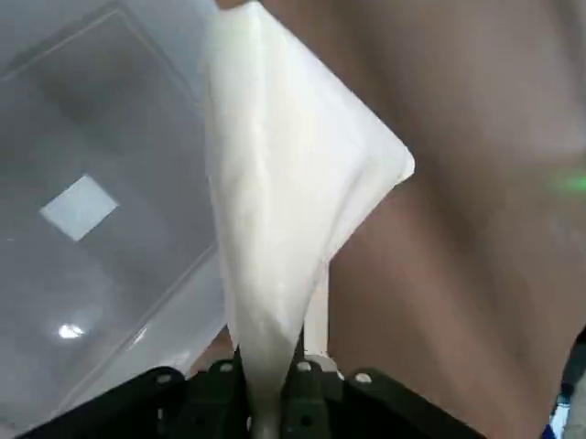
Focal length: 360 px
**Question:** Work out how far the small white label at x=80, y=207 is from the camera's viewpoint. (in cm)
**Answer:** 29.5 cm

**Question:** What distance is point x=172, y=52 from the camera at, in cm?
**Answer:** 32.2 cm

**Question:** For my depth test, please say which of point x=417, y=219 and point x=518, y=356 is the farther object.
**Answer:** point x=518, y=356

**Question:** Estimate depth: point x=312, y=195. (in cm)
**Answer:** 15.7 cm

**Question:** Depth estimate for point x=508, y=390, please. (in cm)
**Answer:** 68.5 cm

